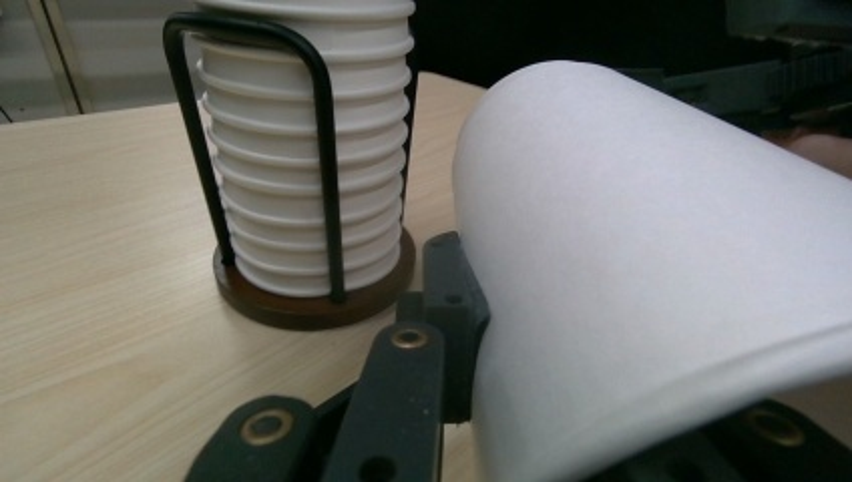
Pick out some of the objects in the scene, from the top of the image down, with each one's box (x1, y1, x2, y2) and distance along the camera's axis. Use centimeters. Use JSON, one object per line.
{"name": "stacked white cup", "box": [197, 0, 414, 297], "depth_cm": 15.6}
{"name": "black wire cup holder", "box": [163, 12, 416, 329], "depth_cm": 20.2}

